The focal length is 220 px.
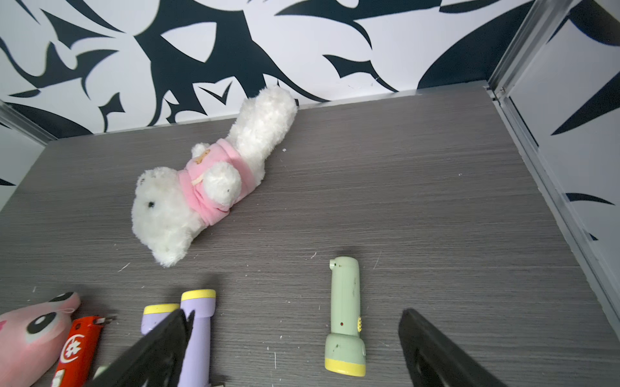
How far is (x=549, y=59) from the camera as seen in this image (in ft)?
1.20

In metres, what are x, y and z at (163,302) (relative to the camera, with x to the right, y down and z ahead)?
(-0.218, 0.161, 0.352)

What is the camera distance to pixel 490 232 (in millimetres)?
301

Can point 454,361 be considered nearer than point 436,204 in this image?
Yes

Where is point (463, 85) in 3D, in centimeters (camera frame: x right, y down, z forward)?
(33.5, -20.8, 43.9)

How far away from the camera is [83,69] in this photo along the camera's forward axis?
0.47 meters

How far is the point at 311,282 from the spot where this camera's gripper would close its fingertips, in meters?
0.23

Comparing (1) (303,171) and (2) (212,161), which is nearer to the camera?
(2) (212,161)

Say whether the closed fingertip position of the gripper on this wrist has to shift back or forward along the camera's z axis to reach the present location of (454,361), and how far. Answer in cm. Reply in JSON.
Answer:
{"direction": "back", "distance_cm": 3.1}

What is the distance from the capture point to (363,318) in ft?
0.94

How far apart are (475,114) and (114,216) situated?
0.74 meters

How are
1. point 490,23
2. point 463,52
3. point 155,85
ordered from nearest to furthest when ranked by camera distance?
point 490,23 < point 463,52 < point 155,85

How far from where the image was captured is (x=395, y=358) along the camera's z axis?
260 millimetres

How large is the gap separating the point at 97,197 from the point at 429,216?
68.9 centimetres

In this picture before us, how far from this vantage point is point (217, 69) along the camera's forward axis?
18.23 inches

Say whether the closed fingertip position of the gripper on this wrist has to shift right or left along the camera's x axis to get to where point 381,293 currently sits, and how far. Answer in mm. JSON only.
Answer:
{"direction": "right", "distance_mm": 112}

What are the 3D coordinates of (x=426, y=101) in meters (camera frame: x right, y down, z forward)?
(0.258, -0.178, 0.438)

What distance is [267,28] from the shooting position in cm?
39.9

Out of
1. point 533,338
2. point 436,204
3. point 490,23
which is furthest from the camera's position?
point 490,23

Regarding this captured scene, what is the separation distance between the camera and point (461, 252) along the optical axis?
11.69 inches

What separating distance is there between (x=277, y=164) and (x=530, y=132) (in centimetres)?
43.6

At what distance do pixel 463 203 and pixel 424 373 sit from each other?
12.73 inches

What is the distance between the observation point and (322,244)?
342 mm

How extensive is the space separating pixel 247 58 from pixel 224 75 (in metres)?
0.07

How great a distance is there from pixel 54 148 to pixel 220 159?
0.70 metres

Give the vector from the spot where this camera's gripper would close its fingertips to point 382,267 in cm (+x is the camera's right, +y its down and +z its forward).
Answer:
(11.9, 4.5, 21.3)

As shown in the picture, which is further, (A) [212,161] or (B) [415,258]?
(A) [212,161]
